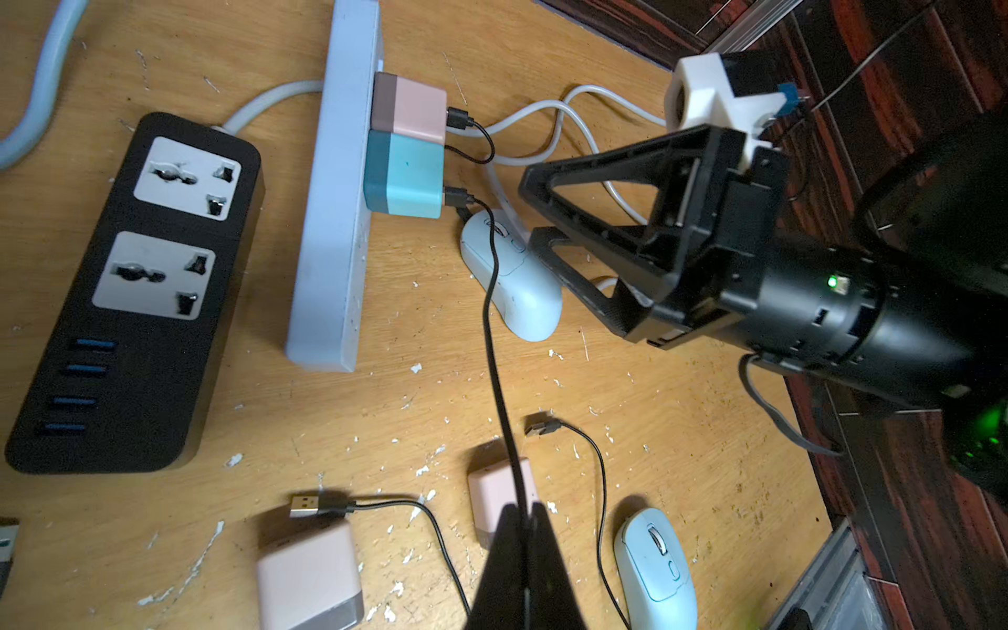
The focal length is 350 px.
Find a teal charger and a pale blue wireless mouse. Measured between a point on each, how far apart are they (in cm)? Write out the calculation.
Teal charger: at (404, 165), depth ~ 20.9 cm
Pale blue wireless mouse: at (659, 591), depth ~ 26.4 cm
Gap across the image ~ 32.6 cm
Depth gap = 26.4 - 20.9 = 5.5 cm
Distance = sqrt(gap across the image**2 + depth gap**2) = sqrt(32.6**2 + 5.5**2) = 33.1 cm
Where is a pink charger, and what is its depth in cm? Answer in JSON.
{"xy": [491, 482], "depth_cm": 22.6}
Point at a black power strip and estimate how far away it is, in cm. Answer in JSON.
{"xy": [117, 401], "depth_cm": 14.2}
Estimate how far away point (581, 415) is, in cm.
30.9
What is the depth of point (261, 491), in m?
0.183
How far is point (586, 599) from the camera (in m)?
0.269
